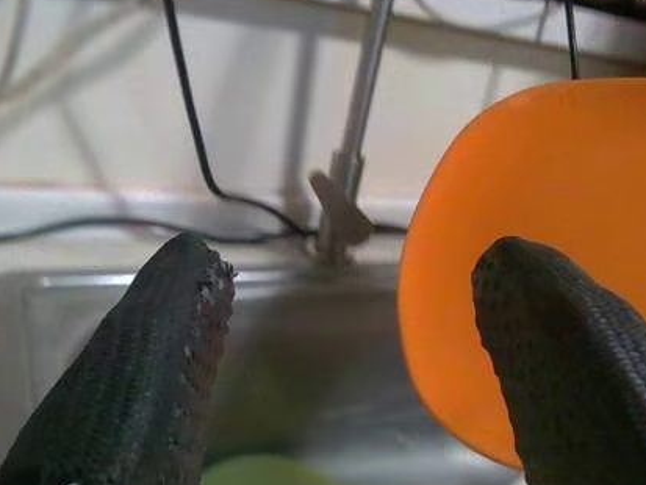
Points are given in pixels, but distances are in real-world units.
Q1. Distance of point 360,240 relative to point 384,467?
A1. Approx. 0.204 m

Q2. depth of point 452,19
A2. Approx. 0.545 m

Q3. how far between point 507,113 and point 279,38
A3. Approx. 0.260 m

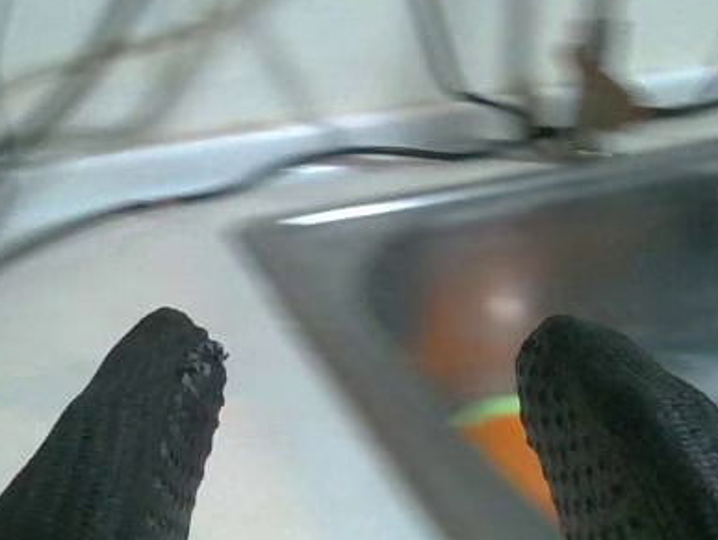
Q4. Distance of point 364,158 relative to point 717,151?
A4. Approx. 0.246 m

Q5. depth of point 455,86
A5. Approx. 0.544 m

Q6. how far between point 89,505 and point 177,245
A6. Approx. 0.363 m

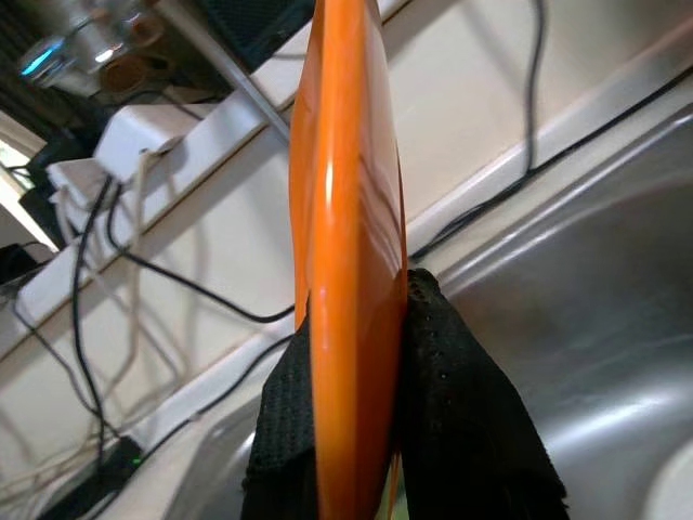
Q7. Distance of point 575,278 relative to point 171,391?
A7. Approx. 0.452 m

Q8. depth of point 61,277
A8. Approx. 0.448 m

Q9. how far between point 77,325 and point 484,160
A9. Approx. 0.419 m

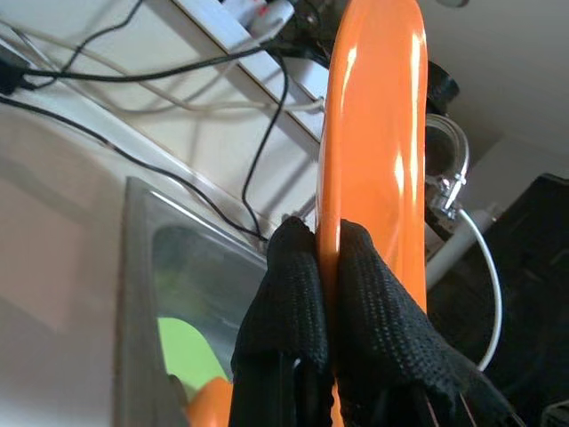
Q10. Distance of point 220,145 relative to point 324,56?
A10. Approx. 0.203 m

Q11. depth of point 71,19
A11. Approx. 0.414 m

Q12. how far between point 71,19 and point 164,16
A12. Approx. 0.104 m

